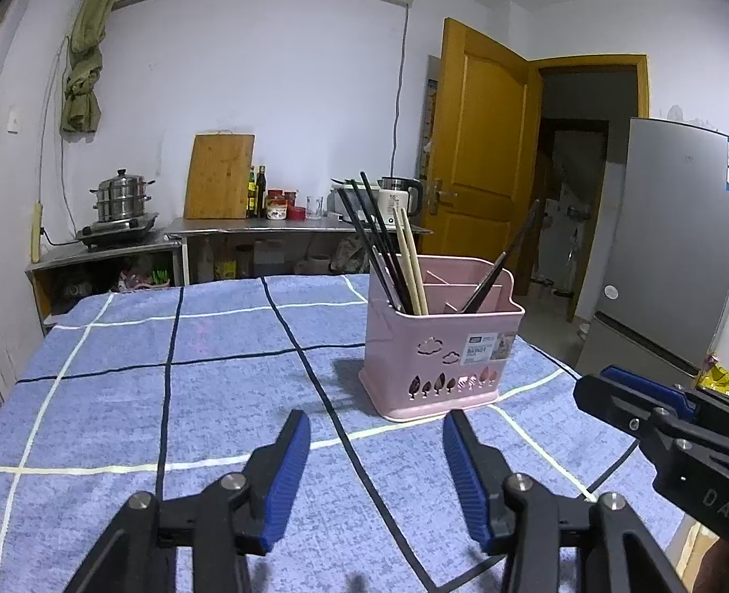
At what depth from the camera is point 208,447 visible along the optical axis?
237 millimetres

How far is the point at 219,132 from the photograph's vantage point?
1411 mm

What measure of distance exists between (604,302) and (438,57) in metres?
1.75

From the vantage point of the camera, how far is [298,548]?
0.17m

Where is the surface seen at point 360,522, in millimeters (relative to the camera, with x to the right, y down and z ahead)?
(-4, 154, 189)

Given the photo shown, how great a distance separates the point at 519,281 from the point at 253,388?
3.35 m

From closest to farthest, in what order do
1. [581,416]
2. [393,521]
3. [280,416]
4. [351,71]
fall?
[393,521] < [280,416] < [581,416] < [351,71]

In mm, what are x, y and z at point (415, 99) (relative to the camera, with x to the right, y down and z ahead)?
(293, -1208, 1747)

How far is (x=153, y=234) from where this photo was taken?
3.843 ft

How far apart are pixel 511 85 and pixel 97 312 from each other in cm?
217.6

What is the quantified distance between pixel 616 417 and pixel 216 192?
5.530 ft

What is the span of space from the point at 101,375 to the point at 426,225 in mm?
1554

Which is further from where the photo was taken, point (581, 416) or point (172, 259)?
point (172, 259)

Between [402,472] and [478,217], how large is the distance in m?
1.77

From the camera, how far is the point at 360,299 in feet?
2.00

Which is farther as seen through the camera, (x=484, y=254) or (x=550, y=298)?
(x=550, y=298)

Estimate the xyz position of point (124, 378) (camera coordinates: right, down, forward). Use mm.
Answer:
(-278, 85, 300)

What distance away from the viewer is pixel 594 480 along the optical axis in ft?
0.71

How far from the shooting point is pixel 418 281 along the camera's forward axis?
11.42 inches

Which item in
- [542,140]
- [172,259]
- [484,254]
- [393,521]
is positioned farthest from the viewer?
[542,140]

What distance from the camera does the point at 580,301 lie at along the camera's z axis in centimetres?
269.7

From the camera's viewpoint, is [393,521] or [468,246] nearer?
[393,521]

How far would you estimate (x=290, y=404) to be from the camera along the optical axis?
307 millimetres
